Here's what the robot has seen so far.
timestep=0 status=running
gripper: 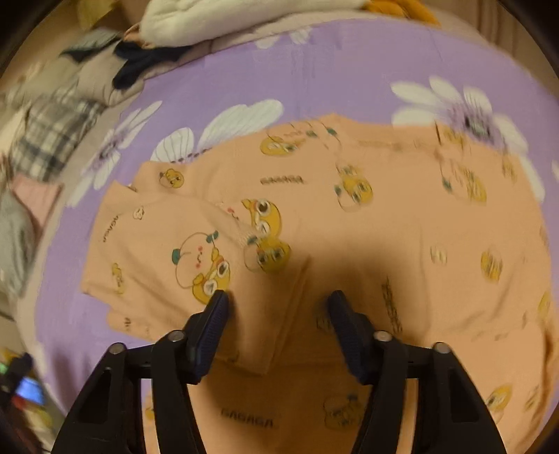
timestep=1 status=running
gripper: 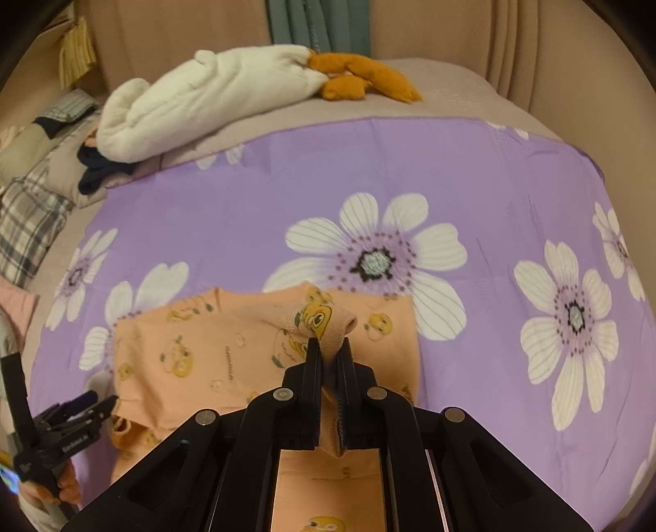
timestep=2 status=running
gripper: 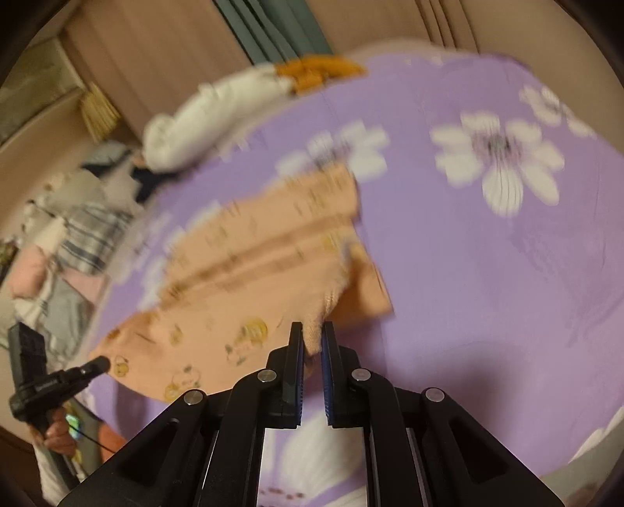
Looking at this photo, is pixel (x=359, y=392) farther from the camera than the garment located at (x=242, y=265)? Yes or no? No
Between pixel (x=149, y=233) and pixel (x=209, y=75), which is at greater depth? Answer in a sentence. Pixel (x=209, y=75), it's more distant.
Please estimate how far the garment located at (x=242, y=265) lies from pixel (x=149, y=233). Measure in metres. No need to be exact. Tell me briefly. Somewhere around 0.54 m.
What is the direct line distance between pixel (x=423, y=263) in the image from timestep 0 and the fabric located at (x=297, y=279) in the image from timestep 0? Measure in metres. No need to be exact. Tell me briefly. 0.08 m or so.
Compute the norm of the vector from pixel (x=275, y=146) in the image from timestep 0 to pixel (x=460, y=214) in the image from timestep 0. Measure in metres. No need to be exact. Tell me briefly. Somewhere around 0.16 m.
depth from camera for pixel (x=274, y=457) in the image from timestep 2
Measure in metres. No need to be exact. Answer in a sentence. It's 0.15 m away.
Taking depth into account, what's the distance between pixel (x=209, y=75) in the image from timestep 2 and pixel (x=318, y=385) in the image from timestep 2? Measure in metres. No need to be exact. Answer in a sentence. They're about 1.57 m apart.
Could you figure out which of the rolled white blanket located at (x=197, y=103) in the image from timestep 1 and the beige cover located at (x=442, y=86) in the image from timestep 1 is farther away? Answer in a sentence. The farther one is the beige cover.
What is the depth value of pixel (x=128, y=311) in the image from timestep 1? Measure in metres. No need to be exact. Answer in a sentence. It's about 0.28 m away.
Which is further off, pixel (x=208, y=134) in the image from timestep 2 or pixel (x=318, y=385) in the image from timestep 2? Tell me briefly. Pixel (x=208, y=134) in the image from timestep 2, I'd say.
